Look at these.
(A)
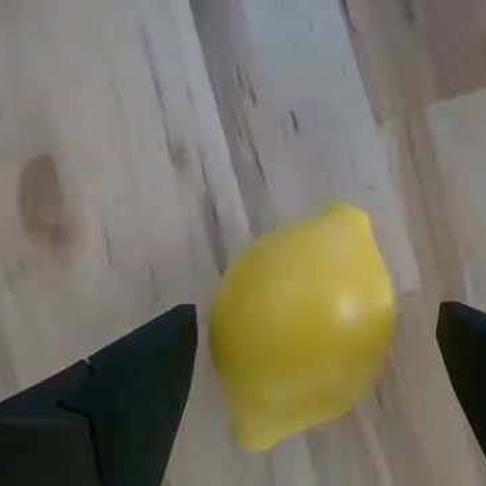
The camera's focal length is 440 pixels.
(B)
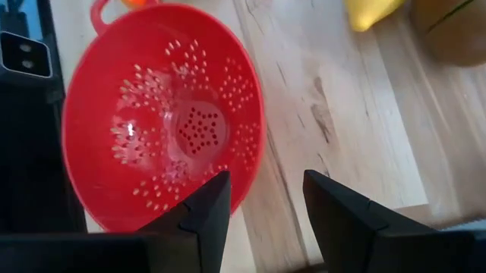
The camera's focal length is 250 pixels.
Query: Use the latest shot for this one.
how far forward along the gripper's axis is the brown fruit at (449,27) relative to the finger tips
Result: 4.8 cm.
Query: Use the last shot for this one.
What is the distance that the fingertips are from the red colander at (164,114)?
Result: 12.1 cm.
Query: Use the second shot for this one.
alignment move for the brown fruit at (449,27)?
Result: 9.7 cm right, 6.5 cm up.
